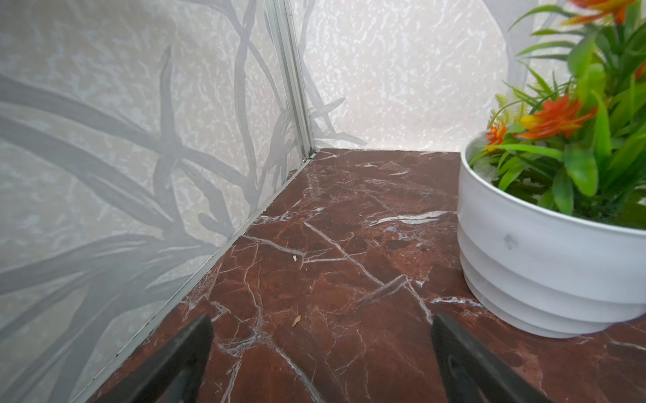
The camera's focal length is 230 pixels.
What advance is still needed to bring the fingertips level with the white flower pot near (545, 257), in cm? Roughly is fine. Say it as you would aloud. Answer: Three centimetres
Tell me whether the white flower pot near (545, 257) is left or right of the end effector. Answer: Right
